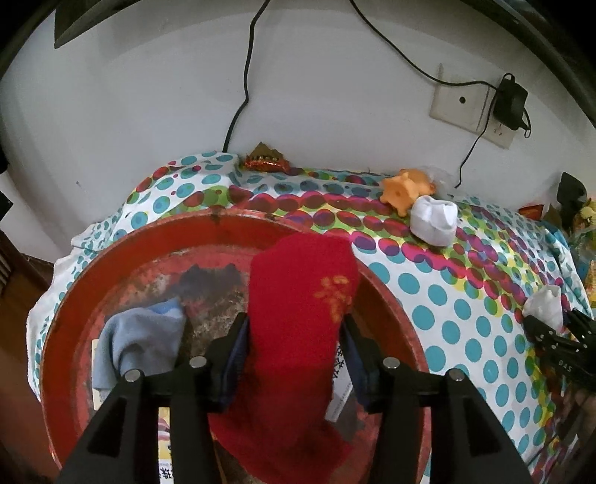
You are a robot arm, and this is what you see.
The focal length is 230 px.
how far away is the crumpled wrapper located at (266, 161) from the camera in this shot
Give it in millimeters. 304 millimeters
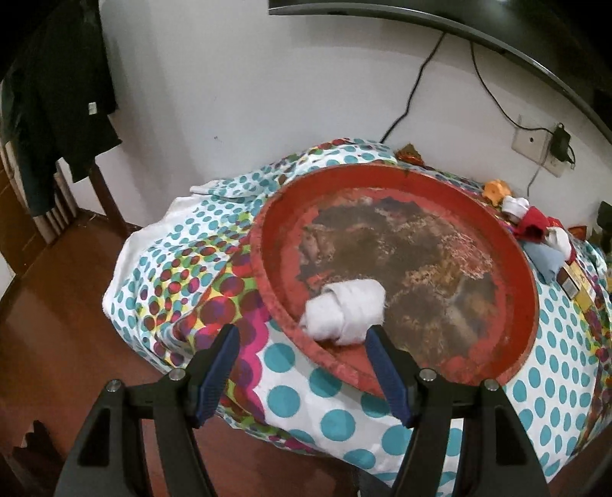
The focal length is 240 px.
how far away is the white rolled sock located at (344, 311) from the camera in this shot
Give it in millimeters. 158 millimeters
